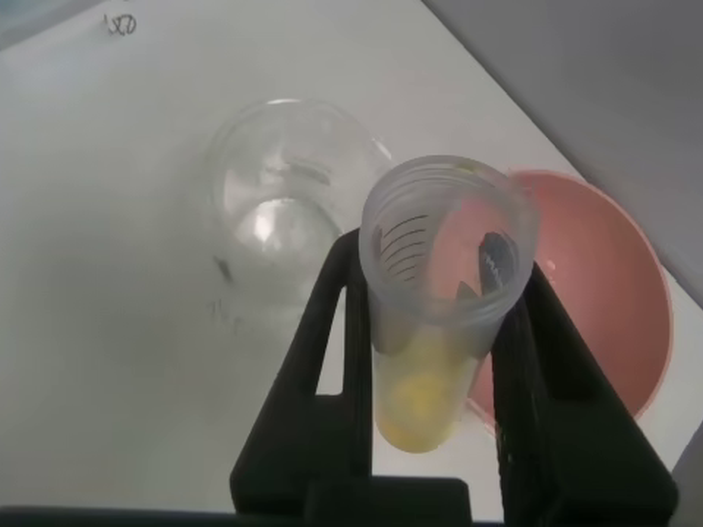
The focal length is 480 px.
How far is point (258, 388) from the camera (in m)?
0.272
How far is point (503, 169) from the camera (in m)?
0.354
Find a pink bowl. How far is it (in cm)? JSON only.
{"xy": [598, 261], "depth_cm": 30.5}
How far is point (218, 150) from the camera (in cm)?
30.0
